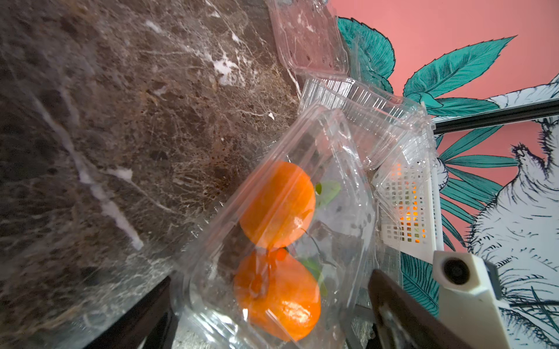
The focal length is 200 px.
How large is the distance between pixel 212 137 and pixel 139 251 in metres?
0.086

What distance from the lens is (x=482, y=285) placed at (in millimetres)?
157

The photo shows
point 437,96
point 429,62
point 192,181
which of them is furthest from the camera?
point 437,96

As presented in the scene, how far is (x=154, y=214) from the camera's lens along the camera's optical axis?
0.398ft

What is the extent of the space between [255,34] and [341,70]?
22.9cm

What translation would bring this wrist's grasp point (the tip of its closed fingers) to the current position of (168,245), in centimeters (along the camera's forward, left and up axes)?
(3.0, 6.8, 0.5)

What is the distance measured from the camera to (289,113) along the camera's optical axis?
0.774 feet

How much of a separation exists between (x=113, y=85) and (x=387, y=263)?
602 mm

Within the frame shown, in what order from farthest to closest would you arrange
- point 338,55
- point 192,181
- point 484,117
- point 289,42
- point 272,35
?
point 484,117 > point 338,55 > point 289,42 > point 272,35 > point 192,181

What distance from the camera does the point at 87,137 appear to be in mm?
102

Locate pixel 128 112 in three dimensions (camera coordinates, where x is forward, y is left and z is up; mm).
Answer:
(116, 86, 31)

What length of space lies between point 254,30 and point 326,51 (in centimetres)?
17.6

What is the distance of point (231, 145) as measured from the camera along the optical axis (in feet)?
0.554

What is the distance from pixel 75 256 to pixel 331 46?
1.308 ft

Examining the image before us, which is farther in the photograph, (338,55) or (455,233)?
(455,233)

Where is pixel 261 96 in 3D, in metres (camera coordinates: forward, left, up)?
(0.202, 0.014, 0.071)

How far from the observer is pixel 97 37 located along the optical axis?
0.108 m

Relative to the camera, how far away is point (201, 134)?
14.9 cm

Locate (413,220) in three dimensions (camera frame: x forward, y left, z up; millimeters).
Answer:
(413, -294, -102)

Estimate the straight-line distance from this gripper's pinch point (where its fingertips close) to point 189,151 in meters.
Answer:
0.099

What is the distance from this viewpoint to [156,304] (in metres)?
0.074

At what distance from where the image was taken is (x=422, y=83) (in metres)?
0.542

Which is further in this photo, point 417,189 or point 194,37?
point 417,189

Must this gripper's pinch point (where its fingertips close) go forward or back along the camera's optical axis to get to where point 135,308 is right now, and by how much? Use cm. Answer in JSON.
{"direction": "back", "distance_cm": 2.5}

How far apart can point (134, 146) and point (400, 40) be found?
1.802ft

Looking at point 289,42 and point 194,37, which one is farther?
point 289,42

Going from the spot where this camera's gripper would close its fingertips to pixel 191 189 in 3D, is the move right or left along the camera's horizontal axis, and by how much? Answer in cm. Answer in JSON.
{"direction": "left", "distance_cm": 5.9}
